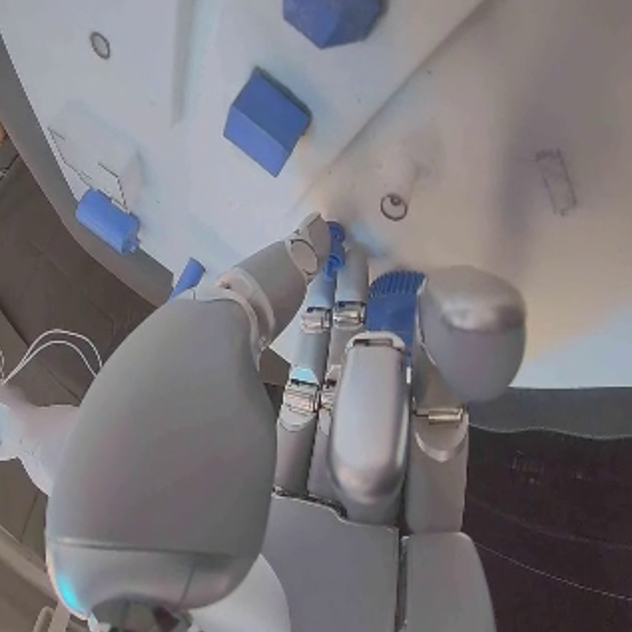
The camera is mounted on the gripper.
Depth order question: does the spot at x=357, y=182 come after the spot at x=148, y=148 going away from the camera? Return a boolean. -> False
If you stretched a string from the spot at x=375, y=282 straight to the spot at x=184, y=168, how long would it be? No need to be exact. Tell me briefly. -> Around 0.12 m.
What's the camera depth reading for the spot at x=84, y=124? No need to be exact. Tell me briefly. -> 0.12 m.
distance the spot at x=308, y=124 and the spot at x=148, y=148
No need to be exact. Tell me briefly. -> Somewhere around 0.11 m.
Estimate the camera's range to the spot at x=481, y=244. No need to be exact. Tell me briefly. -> The camera is 0.10 m from the spot at x=481, y=244.
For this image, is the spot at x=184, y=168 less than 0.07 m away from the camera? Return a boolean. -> False
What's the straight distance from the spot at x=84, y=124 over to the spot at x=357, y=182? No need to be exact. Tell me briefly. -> Just about 0.17 m.
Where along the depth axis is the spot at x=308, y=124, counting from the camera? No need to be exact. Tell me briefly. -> 0.08 m.
